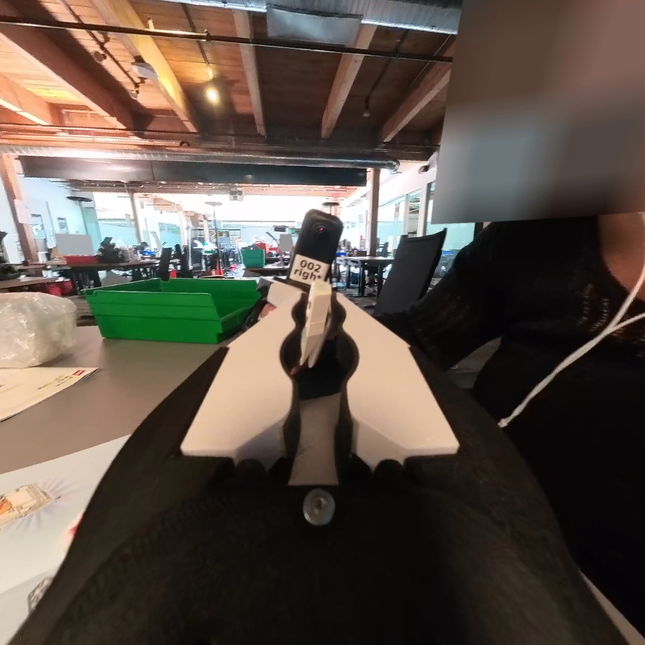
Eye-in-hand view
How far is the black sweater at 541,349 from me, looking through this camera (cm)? about 24.2 cm
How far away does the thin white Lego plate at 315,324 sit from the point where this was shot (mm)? about 152 mm
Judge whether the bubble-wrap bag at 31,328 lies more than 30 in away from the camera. nope
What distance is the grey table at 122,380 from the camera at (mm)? about 387 mm
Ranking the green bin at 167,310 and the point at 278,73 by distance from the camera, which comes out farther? the point at 278,73
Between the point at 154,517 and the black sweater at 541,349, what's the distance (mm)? about 297 mm
